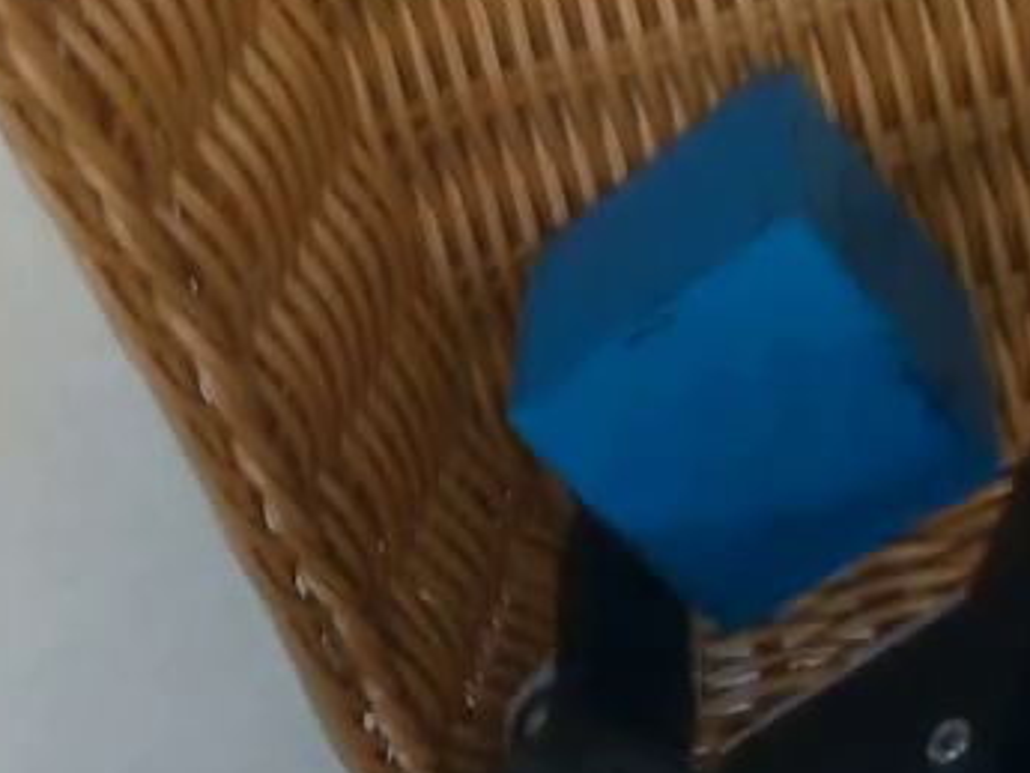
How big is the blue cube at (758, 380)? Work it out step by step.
Real span ~ 6.8 cm
Edges: (612, 195), (885, 542)
Span in the image = sqrt((885 - 612)**2 + (542 - 195)**2) = 442 px
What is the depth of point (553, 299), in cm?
26.3
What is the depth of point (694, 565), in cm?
25.8
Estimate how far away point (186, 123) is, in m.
0.241
